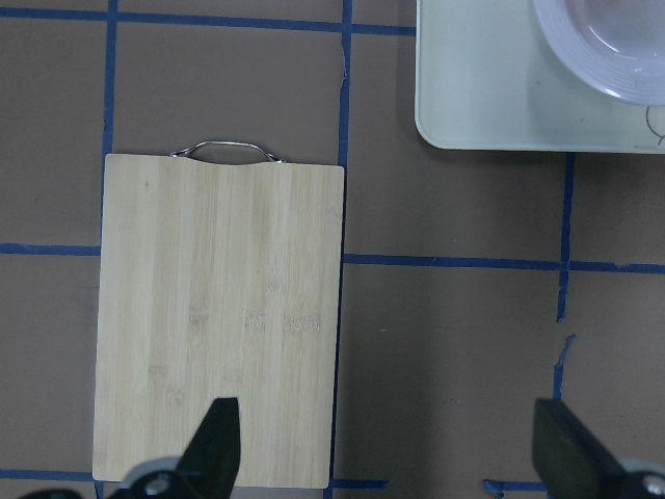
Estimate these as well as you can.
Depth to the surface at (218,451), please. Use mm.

124 millimeters.

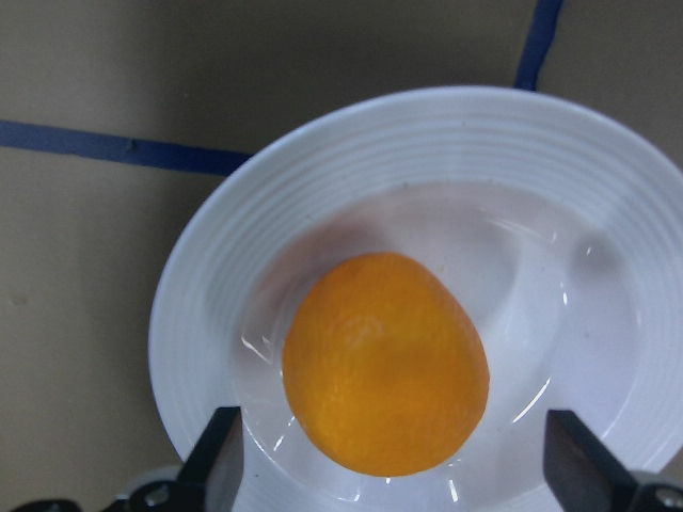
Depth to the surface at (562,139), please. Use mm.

163 millimeters.

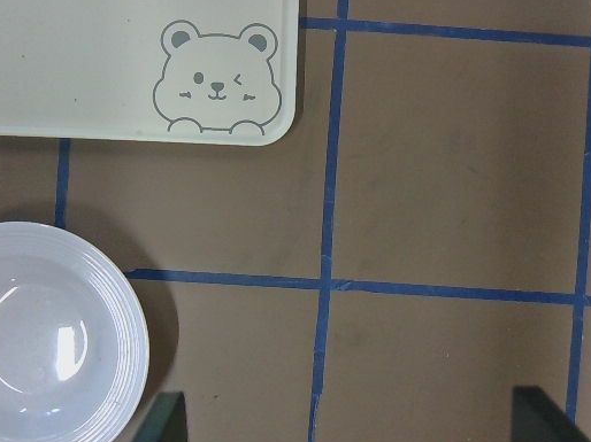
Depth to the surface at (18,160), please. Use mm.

493 millimeters.

